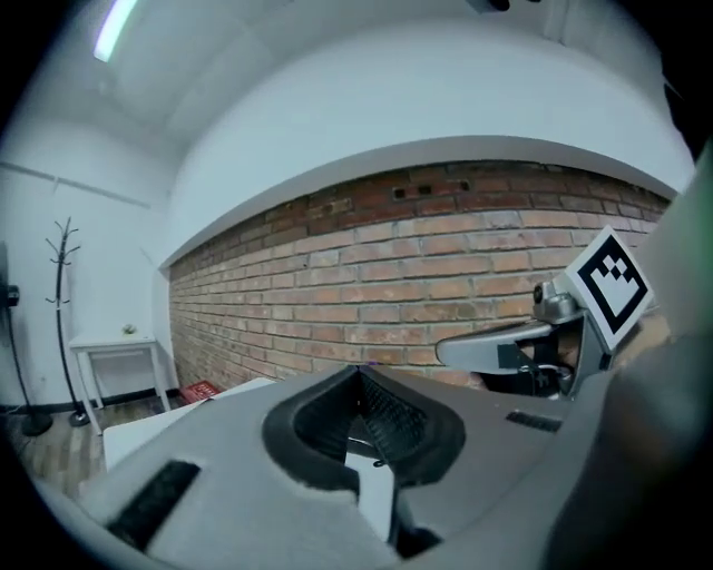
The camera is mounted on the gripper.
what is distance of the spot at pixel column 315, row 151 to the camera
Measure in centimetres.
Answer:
41cm
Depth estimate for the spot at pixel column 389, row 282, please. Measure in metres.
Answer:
0.46m
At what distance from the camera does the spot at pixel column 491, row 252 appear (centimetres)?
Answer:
37cm
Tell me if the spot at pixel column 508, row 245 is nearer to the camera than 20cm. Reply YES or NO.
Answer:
NO
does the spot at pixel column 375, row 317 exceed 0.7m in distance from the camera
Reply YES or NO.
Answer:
NO
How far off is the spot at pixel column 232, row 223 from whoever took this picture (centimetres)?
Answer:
67cm
